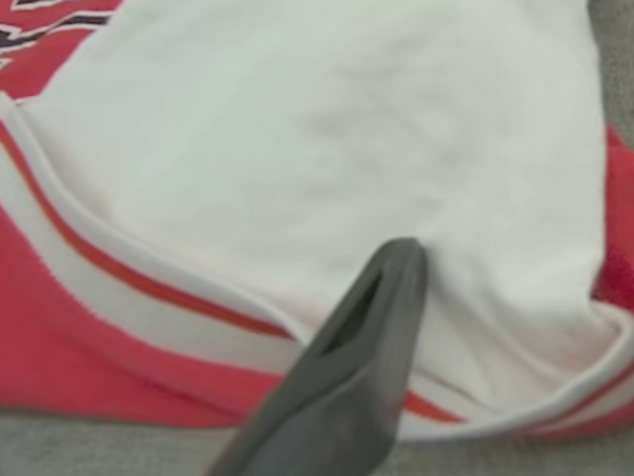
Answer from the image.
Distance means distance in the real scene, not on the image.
need distance the spot at (340, 317) to the spot at (328, 197)
No need to be exact. Tell me briefly.
Roughly 3 centimetres.

Which is more close to camera, the spot at (126, 442) or the spot at (575, 40)? Tell me briefly.
The spot at (575, 40), it seems.

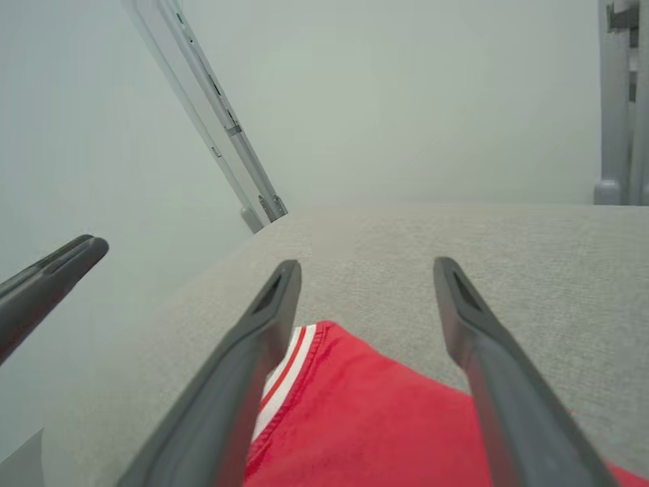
need distance the spot at (584, 379) to the spot at (209, 458)
No need to be exact. Tell me briefly.
Roughly 20 centimetres.

Which is more close to camera, the spot at (459, 34) or the spot at (126, 266)? Tell me briefly.
The spot at (459, 34), it seems.

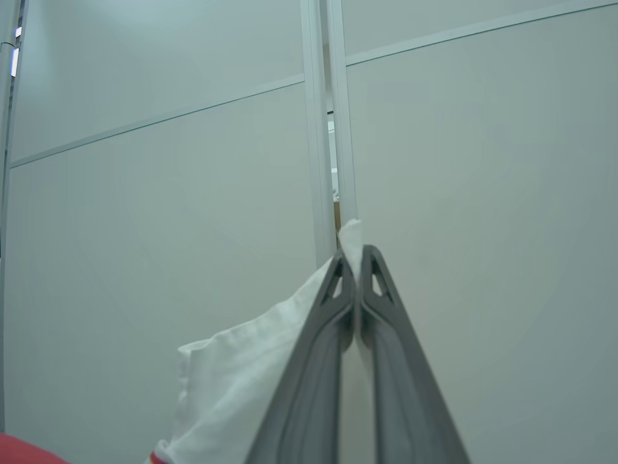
need distance the spot at (36, 260) to the spot at (129, 140)
No need to be exact. Tell me briefly.
Roughly 41 centimetres.

Which is more close to camera, the spot at (208, 274) or the spot at (608, 373)? Tell me briefly.
The spot at (608, 373), it seems.

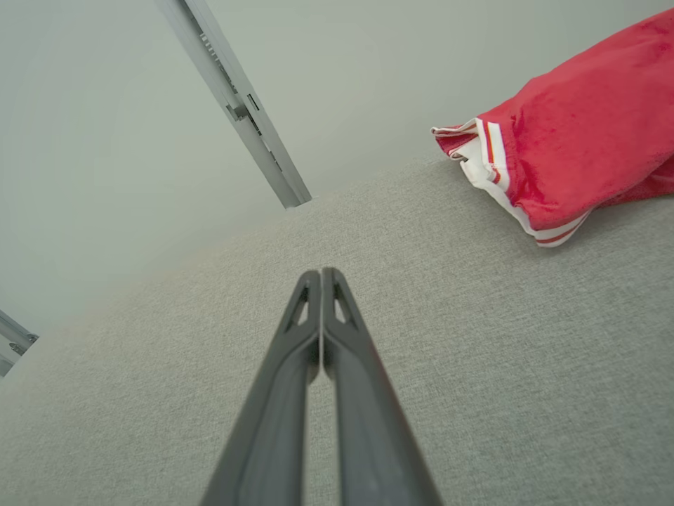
need distance the spot at (420, 394) to the spot at (564, 97)
No need to be exact. Tell me briefly.
Roughly 24 centimetres.

Which is more close to camera, the spot at (420, 394) or the spot at (529, 42)? Tell me briefly.
The spot at (420, 394), it seems.

